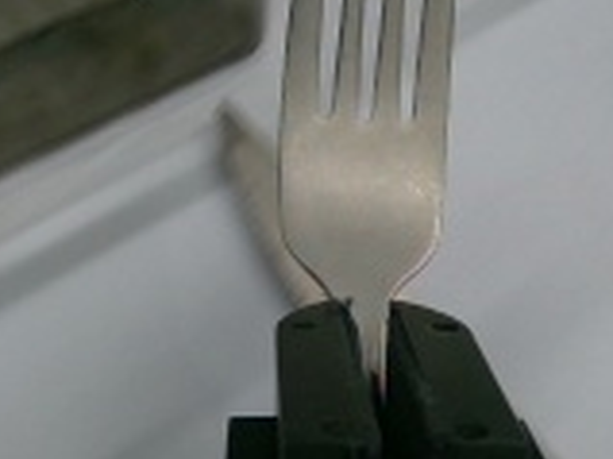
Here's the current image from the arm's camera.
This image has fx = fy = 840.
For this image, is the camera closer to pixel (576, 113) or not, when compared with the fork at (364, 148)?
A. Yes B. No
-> B
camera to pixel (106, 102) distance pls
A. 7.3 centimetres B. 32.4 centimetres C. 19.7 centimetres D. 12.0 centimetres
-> C
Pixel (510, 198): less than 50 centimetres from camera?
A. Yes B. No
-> A
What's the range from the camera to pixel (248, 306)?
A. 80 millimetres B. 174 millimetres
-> B
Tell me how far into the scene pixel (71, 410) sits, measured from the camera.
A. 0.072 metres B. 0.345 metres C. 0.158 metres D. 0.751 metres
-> C
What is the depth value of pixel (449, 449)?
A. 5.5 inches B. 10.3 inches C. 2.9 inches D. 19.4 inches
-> C
